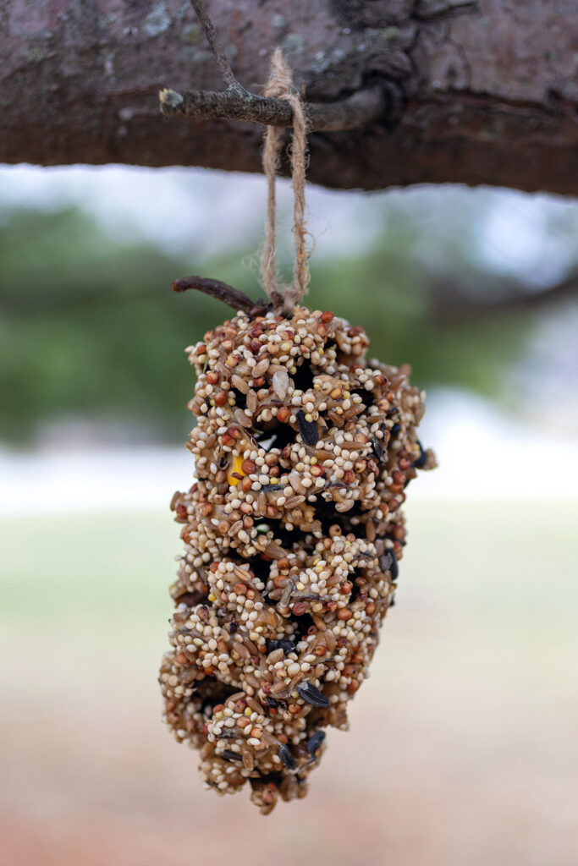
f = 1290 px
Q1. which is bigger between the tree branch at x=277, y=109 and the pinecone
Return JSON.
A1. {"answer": "pinecone"}

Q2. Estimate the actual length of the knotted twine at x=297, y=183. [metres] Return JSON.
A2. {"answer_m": 0.075}

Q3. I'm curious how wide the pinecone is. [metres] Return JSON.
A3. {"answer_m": 0.059}

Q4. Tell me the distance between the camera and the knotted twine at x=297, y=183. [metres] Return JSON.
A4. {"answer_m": 0.363}

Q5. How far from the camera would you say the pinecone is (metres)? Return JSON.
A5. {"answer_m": 0.362}

